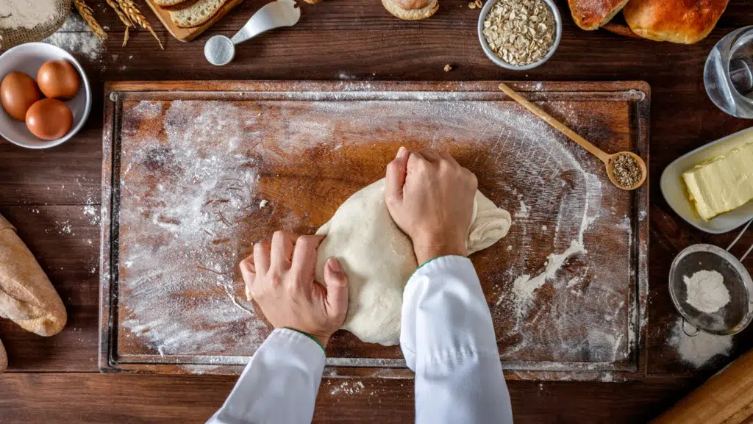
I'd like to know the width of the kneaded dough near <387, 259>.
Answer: Measured across, the kneaded dough near <387, 259> comes to 6.5 inches.
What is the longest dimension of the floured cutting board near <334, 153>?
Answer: End to end, the floured cutting board near <334, 153> spans about 24.9 inches.
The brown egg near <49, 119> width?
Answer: The breadth of the brown egg near <49, 119> is about 1.8 inches.
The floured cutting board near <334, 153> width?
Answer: The physical width of the floured cutting board near <334, 153> comes out to 13.1 inches.
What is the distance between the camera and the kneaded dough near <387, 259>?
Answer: In camera coordinates, the kneaded dough near <387, 259> has a depth of 24.3 inches.
